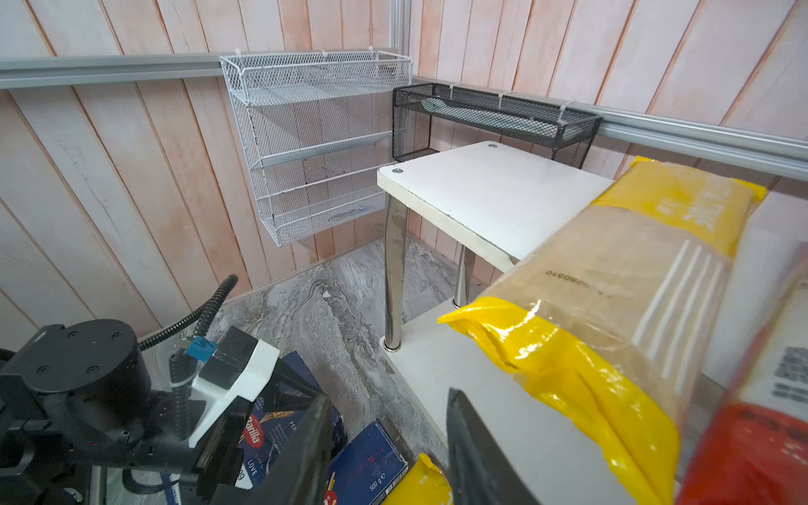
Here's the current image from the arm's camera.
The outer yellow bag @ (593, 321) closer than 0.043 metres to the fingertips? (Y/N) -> N.
